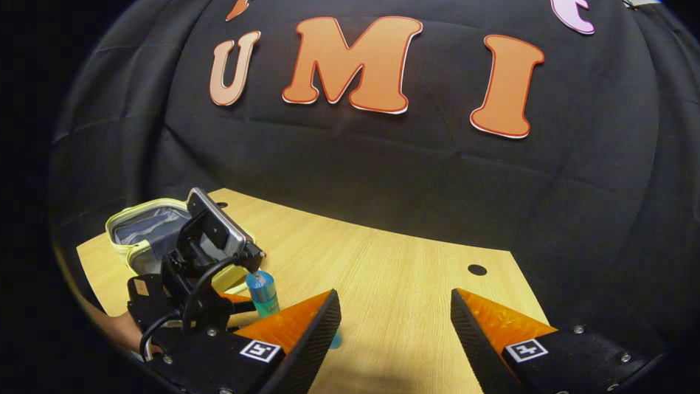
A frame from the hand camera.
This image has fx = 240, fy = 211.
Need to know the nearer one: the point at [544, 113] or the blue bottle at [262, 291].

blue bottle at [262, 291]

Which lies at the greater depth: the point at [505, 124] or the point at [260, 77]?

point at [260, 77]

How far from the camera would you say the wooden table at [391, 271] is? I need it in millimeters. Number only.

499

